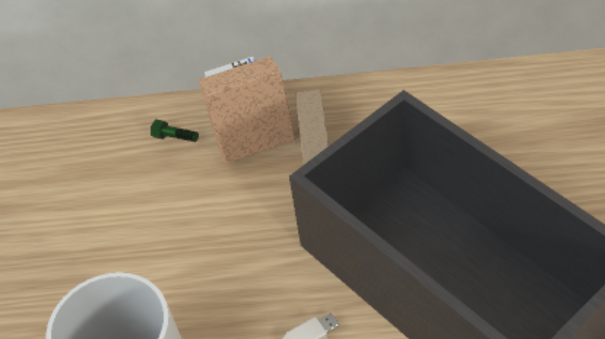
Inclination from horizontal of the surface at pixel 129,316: 90 deg
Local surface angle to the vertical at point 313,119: 90 deg
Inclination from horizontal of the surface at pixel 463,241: 0 deg
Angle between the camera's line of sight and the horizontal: 50 deg
